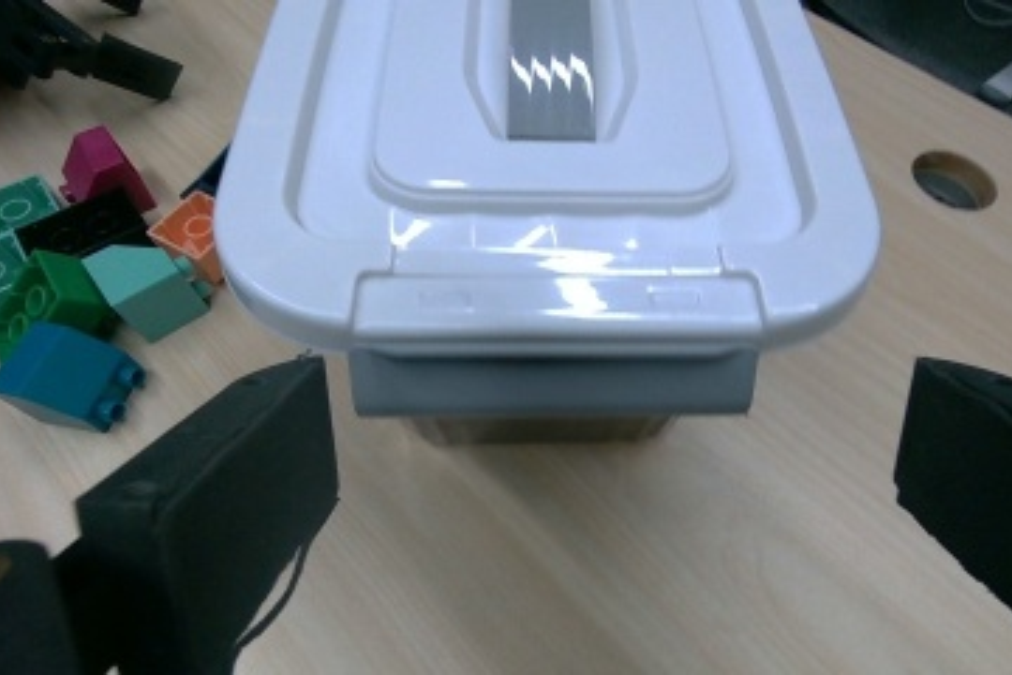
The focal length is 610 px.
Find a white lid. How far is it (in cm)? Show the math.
Pixel: (420, 232)
Edges: (226, 177), (861, 177)
Size in the image = 861 - 226 = 635 px
Actual size ≈ 16.6 cm
Distance from the camera = focal length * actual size / size in the image = 610 * 16.6 / 635 = 15.9 cm
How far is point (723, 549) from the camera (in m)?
0.244
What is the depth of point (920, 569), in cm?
24.5
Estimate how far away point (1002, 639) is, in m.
0.233
